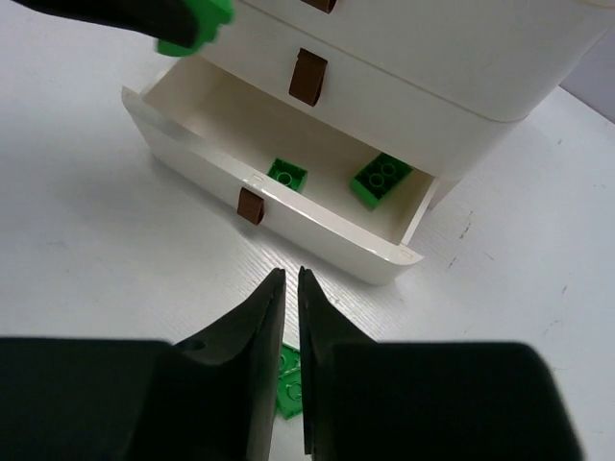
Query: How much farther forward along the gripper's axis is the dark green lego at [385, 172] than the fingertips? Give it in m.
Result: 0.184 m
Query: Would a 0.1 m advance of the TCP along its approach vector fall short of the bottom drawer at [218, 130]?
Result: Yes
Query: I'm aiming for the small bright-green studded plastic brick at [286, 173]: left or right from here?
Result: Left
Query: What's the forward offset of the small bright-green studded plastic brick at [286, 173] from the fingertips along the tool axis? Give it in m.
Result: 0.172 m
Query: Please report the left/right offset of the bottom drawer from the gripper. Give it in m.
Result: 0.084 m left
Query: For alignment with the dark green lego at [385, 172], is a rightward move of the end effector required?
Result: Yes
